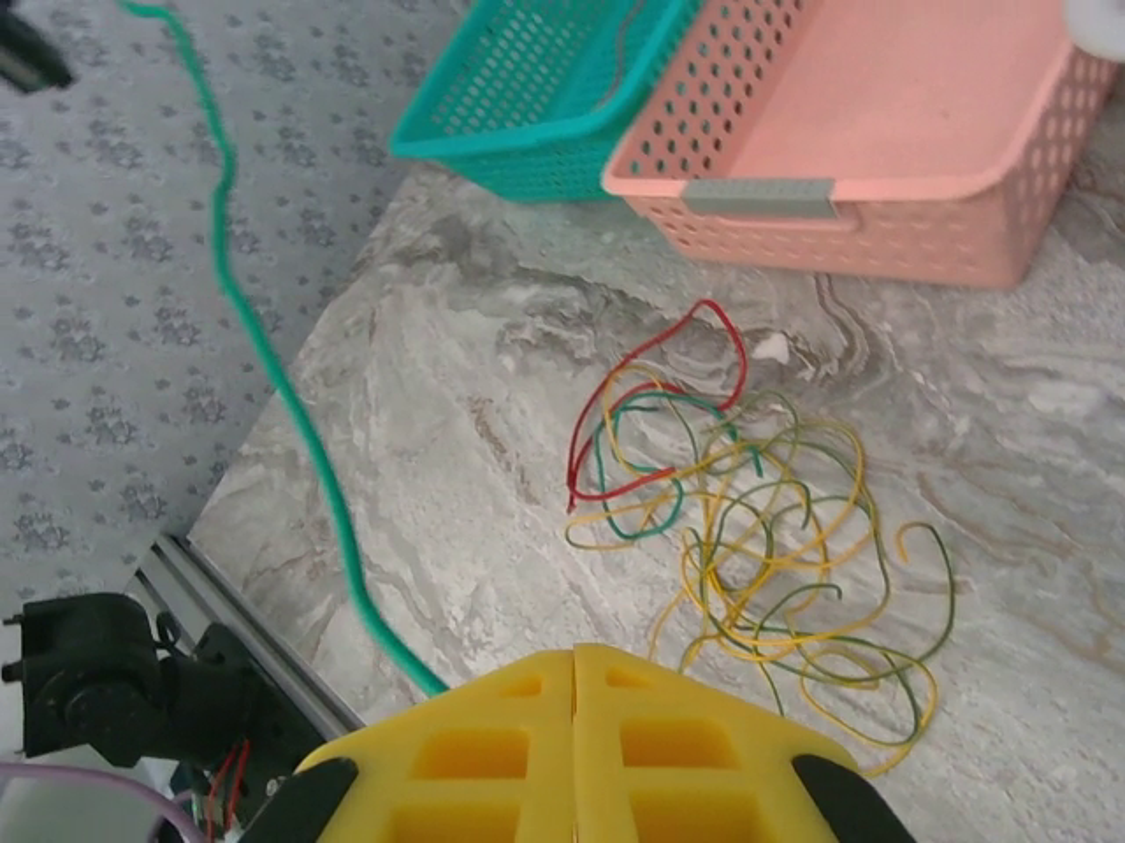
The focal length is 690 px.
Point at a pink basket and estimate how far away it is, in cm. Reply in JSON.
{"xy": [897, 139], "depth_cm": 37.9}
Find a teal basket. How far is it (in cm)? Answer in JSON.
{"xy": [540, 83], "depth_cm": 61.0}
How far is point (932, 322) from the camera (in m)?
0.321
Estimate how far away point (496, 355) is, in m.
0.511
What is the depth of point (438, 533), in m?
0.459
